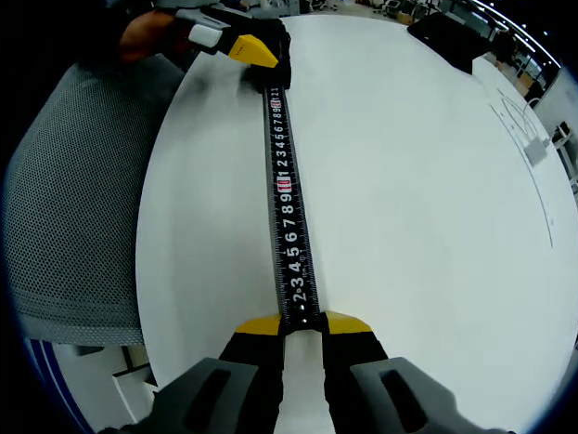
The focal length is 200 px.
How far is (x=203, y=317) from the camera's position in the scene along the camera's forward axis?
0.13m

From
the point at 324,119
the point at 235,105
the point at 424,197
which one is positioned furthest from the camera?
the point at 235,105

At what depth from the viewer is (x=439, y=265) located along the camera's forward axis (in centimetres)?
12.3

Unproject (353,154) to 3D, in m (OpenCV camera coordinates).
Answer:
(0.056, -0.055, 0.161)

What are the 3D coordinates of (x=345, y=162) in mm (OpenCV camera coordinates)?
(48, -47, 159)

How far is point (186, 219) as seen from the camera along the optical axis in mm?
159

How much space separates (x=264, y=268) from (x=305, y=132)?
0.13 m

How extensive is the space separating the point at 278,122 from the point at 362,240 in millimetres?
124

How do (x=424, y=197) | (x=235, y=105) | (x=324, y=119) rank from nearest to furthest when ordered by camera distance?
(x=424, y=197) → (x=324, y=119) → (x=235, y=105)

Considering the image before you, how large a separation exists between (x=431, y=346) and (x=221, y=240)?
194 millimetres

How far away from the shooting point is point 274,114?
0.554 ft

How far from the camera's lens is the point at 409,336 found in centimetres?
10.9

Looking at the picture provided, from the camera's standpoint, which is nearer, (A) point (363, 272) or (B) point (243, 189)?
(A) point (363, 272)

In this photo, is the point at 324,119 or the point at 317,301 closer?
the point at 317,301

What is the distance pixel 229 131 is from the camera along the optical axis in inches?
7.32

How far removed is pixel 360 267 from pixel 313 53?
1.029 ft

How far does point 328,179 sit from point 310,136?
0.05 metres

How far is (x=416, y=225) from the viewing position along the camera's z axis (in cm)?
13.5

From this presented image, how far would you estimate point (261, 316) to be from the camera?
0.419 feet

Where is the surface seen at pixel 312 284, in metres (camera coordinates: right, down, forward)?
(0.014, 0.043, 0.118)

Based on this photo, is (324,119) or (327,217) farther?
(324,119)

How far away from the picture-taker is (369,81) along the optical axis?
0.20m

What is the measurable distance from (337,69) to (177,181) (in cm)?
24.6
